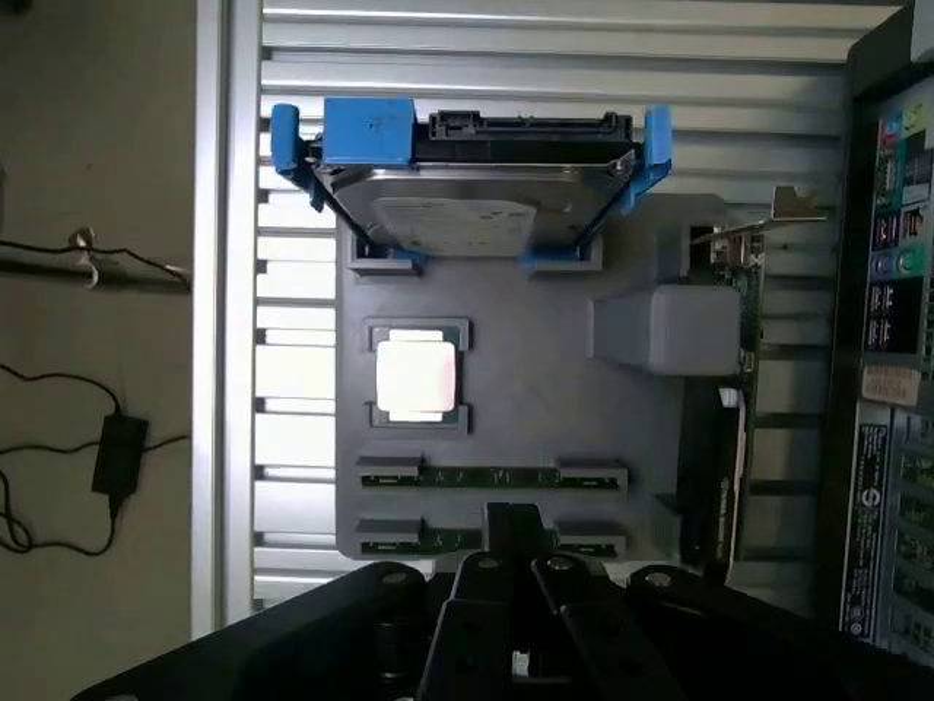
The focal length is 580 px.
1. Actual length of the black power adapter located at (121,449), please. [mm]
approximately 207 mm
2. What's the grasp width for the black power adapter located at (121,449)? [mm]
approximately 90 mm
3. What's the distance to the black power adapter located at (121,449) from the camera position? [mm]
approximately 1192 mm
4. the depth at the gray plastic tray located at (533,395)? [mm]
approximately 321 mm
